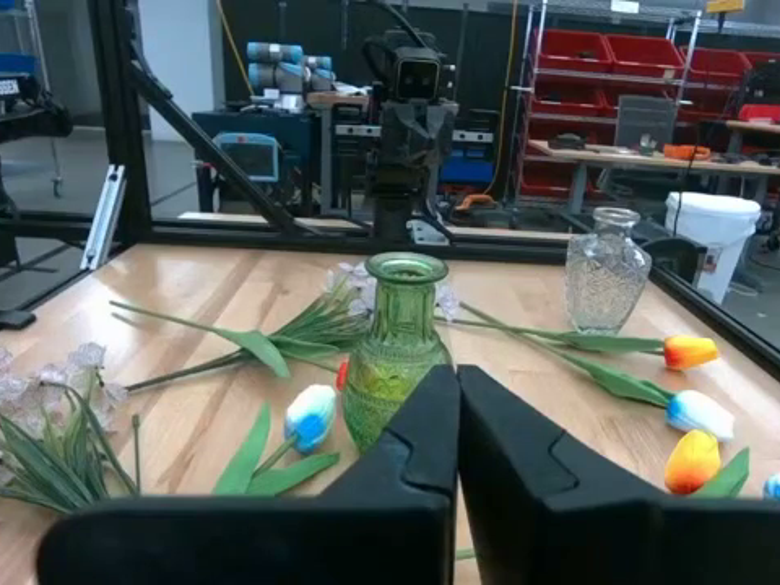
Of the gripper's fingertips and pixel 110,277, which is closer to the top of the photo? pixel 110,277
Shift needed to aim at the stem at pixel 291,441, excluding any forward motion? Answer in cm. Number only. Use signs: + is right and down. [-8.6, +15.2]
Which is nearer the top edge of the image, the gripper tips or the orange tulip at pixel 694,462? the gripper tips
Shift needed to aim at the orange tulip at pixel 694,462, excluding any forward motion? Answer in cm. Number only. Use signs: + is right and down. [+16.5, +15.2]
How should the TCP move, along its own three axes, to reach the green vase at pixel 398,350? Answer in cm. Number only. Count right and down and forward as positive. [-1.6, +8.6, +18.7]
